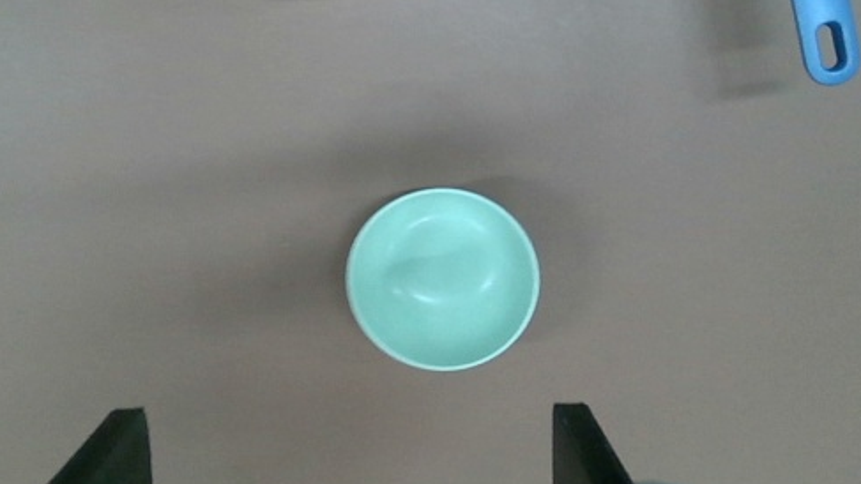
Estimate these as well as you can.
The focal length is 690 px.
Question: Edge to edge, how wide is the green bowl?
Answer: approximately 13.7 centimetres

Question: Find the distance between the green bowl and the camera.
Answer: approximately 52.6 centimetres

